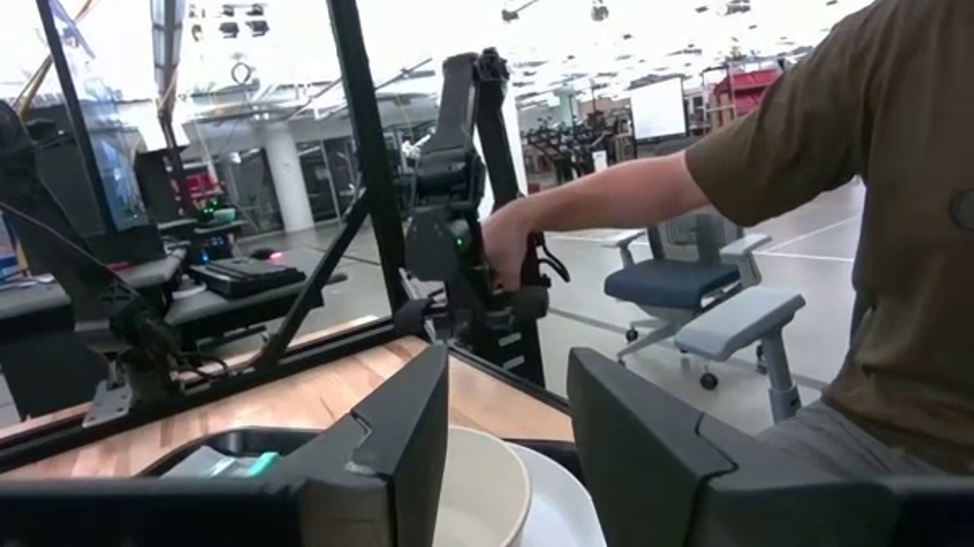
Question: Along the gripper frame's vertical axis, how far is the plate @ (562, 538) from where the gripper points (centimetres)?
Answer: Down: 22.5 cm

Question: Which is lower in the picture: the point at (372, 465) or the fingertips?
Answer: The point at (372, 465)

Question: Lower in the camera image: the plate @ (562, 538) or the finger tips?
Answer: The plate @ (562, 538)

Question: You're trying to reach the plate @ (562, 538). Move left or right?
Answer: Right

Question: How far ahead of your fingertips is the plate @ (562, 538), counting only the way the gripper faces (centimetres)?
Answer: 16.9 cm

